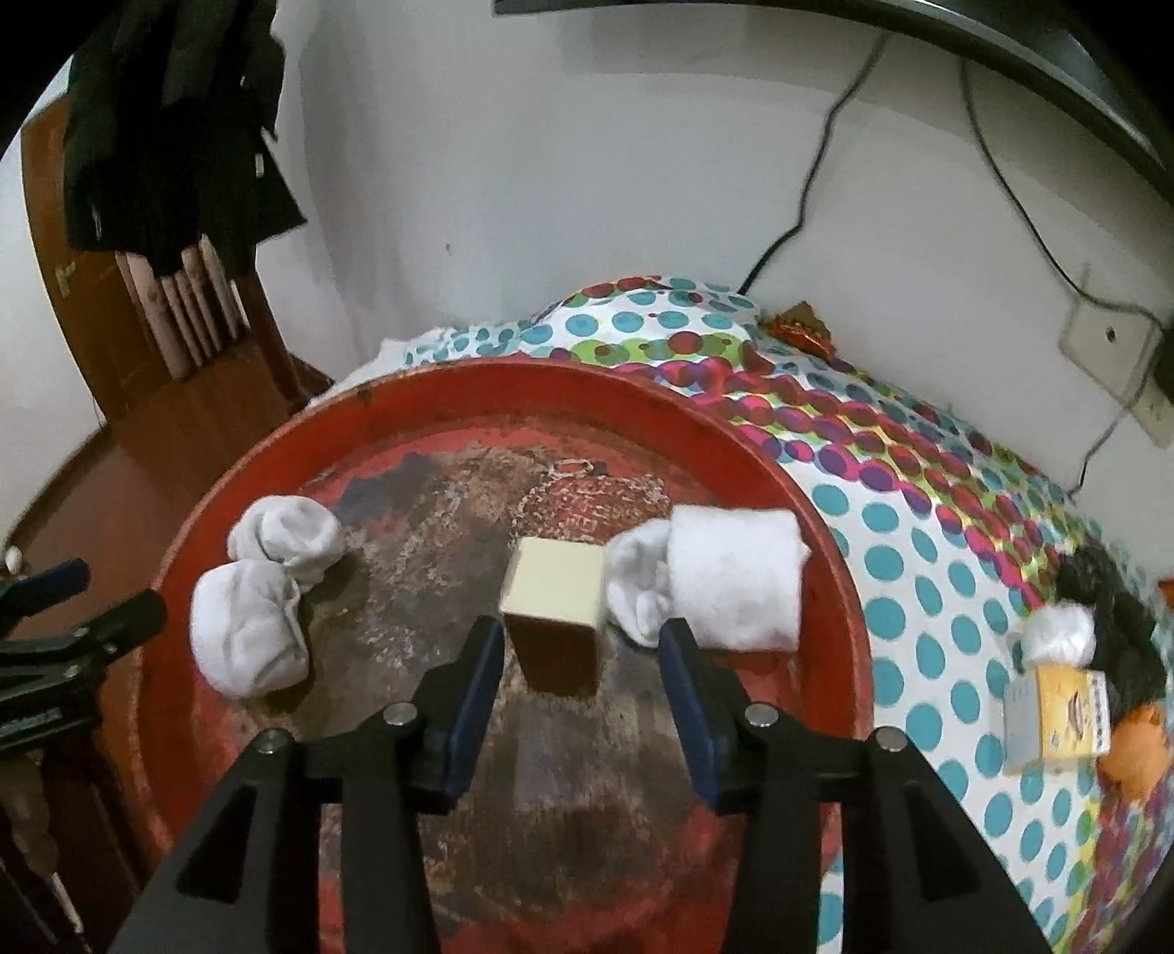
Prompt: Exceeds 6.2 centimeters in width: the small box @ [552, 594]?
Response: no

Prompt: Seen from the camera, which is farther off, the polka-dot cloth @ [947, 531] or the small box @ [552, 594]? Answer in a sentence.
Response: Of the pair the polka-dot cloth @ [947, 531] and the small box @ [552, 594], the one farther out is the polka-dot cloth.

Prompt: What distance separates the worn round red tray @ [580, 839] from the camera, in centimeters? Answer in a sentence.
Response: The worn round red tray @ [580, 839] is at a depth of 12.9 centimeters.

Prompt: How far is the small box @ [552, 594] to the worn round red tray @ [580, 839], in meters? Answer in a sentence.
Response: The small box @ [552, 594] and the worn round red tray @ [580, 839] are 0.093 meters apart.

